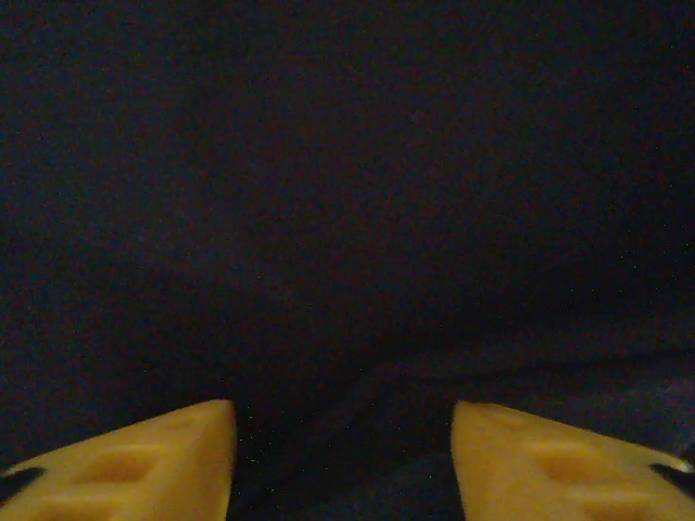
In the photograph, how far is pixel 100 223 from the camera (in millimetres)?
97

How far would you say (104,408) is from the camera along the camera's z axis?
0.359ft

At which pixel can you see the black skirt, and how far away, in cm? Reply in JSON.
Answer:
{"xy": [348, 217], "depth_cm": 9.4}

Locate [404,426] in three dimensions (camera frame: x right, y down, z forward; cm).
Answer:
(1.5, 3.9, 10.2)

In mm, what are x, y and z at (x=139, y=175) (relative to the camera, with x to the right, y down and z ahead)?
(-45, -19, 94)

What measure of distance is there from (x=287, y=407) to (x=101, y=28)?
0.309ft

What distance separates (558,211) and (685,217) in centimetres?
2.8

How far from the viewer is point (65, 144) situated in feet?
0.305

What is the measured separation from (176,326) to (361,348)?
45 millimetres

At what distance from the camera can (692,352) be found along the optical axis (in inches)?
3.48

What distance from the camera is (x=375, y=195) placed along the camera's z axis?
0.093 m

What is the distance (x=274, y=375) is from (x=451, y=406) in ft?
0.141

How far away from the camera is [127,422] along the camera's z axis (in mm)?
110

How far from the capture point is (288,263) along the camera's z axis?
0.097 metres

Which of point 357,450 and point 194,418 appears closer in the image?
point 194,418

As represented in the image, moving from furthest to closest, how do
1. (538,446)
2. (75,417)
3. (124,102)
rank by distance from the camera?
(75,417)
(124,102)
(538,446)

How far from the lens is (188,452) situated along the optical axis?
0.223 feet

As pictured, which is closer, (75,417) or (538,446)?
(538,446)
